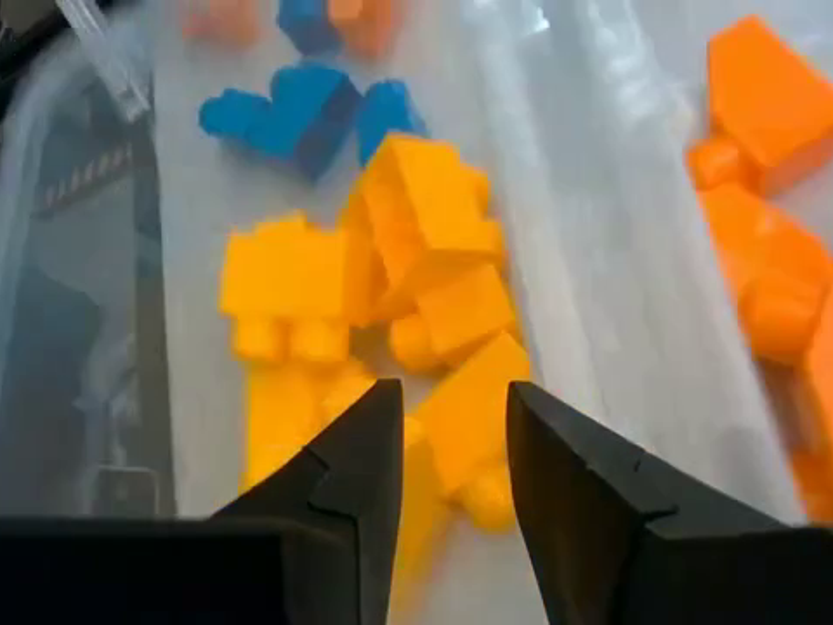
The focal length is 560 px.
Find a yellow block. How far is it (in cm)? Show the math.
Position in the image: (467, 313)
Edges: (430, 332), (507, 293)
Span in the image = √((507 − 430)² + (332 − 293)²) = 86 px
Real span ≈ 3.6 cm
Depth = focal length × real span / span in the image = 560 × 3.6 / 86 = 23.4 cm
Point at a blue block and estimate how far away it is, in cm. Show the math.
Position in the image: (387, 113)
Edges: (358, 130), (412, 104)
Span in the image = √((412 − 358)² + (130 − 104)²) = 60 px
Real span ≈ 3.3 cm
Depth = focal length × real span / span in the image = 560 × 3.3 / 60 = 30.8 cm
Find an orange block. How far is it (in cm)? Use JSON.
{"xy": [783, 115], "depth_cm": 21.5}
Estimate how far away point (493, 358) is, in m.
0.226
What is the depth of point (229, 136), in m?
0.358
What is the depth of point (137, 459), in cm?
32.1
